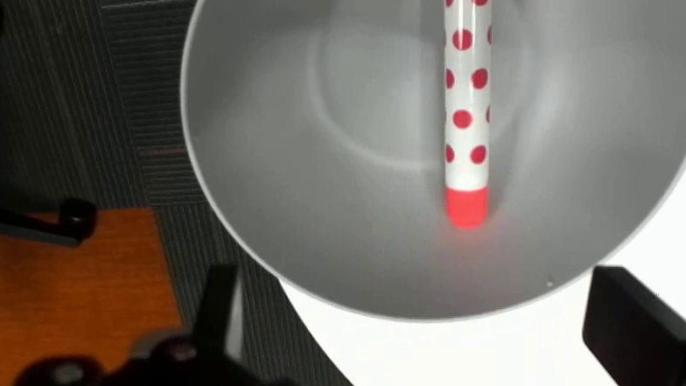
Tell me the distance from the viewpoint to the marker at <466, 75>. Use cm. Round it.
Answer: 26 cm
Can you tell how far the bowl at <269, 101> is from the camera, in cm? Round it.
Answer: 27 cm
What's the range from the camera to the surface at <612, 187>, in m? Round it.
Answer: 0.25 m
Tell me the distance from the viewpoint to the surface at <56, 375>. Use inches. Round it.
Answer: 4 in
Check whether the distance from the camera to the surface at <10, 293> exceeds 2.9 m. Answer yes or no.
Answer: no
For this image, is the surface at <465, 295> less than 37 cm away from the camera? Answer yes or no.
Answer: yes
